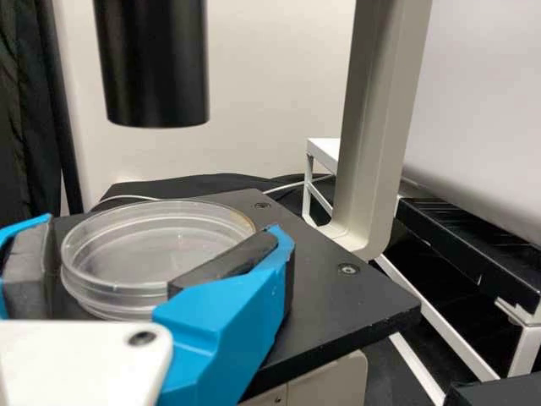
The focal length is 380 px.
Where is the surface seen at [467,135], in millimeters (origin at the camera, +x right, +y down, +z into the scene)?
(155, -50, 298)

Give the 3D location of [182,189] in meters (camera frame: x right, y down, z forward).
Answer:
(-0.170, -0.022, 0.759)

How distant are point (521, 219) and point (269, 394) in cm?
19.7

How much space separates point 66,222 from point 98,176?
58.6 cm

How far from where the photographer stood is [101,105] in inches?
29.29

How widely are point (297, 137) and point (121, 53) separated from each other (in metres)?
0.731

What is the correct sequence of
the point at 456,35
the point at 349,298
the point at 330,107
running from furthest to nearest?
1. the point at 330,107
2. the point at 456,35
3. the point at 349,298

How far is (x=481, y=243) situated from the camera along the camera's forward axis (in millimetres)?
288

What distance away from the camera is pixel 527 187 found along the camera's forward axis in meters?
0.247

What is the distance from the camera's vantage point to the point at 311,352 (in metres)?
0.148

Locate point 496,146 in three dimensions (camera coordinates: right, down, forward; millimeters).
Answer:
(161, -38, 269)

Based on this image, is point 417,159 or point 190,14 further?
point 417,159

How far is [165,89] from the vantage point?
146mm

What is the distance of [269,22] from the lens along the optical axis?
29.81 inches

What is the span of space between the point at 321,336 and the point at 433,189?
0.794ft

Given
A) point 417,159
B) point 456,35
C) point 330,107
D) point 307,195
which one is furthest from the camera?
point 330,107

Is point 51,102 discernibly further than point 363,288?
Yes

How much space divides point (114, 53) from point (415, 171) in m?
0.304

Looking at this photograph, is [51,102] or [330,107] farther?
[330,107]

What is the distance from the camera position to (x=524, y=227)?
25.2 centimetres

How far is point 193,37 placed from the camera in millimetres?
146

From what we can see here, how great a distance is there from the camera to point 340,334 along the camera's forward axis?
6.12 inches

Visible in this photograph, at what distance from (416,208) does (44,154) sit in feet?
2.214
